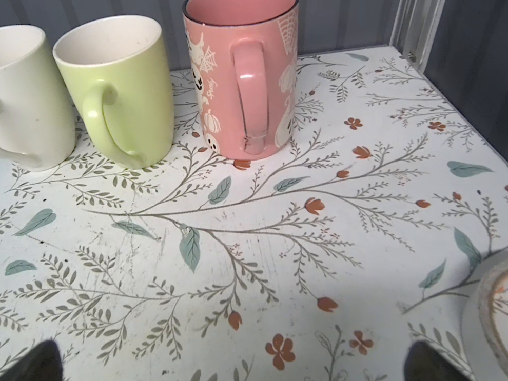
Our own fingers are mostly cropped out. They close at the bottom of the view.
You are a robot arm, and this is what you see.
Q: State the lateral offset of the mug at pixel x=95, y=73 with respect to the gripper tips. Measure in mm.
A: Left: 97 mm
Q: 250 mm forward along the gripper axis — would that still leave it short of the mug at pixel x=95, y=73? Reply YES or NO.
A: NO
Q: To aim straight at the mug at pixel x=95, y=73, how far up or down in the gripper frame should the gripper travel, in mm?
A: Up: 35 mm
